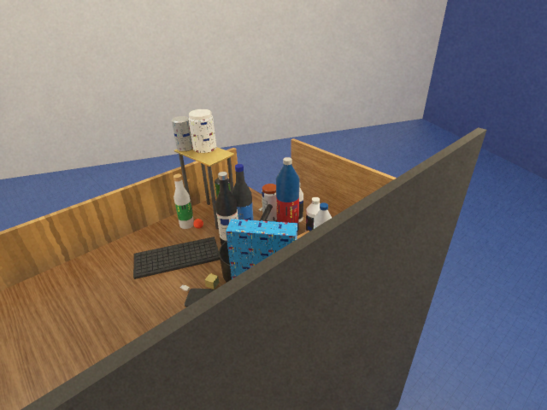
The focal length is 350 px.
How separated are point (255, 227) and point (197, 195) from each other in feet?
2.518

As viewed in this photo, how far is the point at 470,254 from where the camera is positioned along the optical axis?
2329 mm

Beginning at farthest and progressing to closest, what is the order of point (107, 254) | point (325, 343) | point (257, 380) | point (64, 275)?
point (107, 254) → point (64, 275) → point (325, 343) → point (257, 380)

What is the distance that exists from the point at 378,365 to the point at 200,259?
67.1 centimetres

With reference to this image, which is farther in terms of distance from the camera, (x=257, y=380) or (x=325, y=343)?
(x=325, y=343)

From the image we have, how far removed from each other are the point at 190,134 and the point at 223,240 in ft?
1.388

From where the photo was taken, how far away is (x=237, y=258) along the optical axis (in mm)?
992

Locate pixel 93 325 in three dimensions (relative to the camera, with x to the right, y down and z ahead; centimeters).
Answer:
(-53.6, 36.0, 104.7)

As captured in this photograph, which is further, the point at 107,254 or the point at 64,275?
the point at 107,254

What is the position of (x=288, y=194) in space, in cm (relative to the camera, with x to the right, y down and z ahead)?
(5.5, -3.9, 128.6)

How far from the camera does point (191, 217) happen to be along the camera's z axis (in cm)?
143.1

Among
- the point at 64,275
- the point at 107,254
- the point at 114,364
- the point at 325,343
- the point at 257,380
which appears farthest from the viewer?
the point at 107,254

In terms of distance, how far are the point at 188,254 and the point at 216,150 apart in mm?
411

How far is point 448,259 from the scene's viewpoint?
229.3 cm

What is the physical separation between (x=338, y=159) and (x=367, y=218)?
1121 mm

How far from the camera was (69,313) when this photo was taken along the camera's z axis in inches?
42.90

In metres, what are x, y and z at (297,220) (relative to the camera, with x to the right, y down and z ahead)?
(0.096, 0.062, 1.379)

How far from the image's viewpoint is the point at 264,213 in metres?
1.316

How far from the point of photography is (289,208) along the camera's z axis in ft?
4.332

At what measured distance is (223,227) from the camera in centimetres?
127.7

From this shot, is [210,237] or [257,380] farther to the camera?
[210,237]

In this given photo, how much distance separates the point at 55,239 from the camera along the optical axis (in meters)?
1.285

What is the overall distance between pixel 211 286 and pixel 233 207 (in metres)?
0.282
